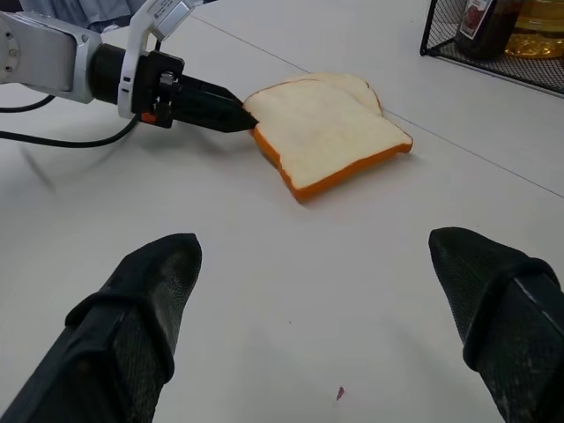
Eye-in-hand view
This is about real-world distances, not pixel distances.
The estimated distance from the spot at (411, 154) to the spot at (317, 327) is 187 millimeters.
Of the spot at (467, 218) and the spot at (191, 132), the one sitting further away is the spot at (191, 132).
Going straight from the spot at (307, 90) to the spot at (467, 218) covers 192 millimeters.
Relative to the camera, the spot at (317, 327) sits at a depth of 195 millimeters.
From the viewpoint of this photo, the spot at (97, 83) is 286 millimeters away.
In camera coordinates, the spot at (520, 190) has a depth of 270 millimeters.
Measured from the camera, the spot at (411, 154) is 307 millimeters away.
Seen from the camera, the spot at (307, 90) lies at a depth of 348 millimeters.
